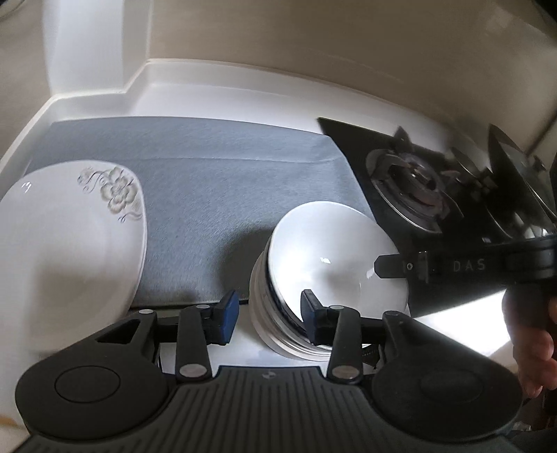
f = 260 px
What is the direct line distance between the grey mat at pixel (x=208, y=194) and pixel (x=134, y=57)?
around 0.31 m
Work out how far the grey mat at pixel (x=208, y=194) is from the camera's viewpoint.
around 0.30 m
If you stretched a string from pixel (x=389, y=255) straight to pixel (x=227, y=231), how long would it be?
around 0.17 m
